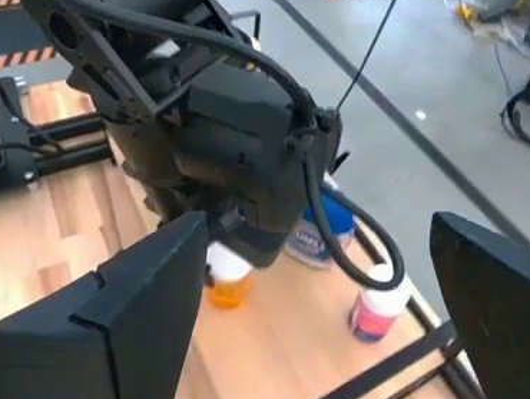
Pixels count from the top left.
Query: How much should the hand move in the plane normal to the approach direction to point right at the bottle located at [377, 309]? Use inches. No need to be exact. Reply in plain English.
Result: The in-plane displacement from the gripper axis to the bottle located at [377, 309] amounts to 3 in to the right and 8 in down.
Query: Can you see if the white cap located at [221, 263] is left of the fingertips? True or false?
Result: True
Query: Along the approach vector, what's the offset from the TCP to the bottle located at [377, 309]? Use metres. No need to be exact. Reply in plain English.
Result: Counting only the direction the gripper points, the bottle located at [377, 309] is ahead of the jaw tips by 0.22 m.
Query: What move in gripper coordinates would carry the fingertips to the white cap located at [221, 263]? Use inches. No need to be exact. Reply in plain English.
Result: In the gripper's frame, the offset from the fingertips to the white cap located at [221, 263] is 2 in to the left, 7 in down and 10 in forward.
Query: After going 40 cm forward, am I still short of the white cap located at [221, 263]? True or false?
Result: False
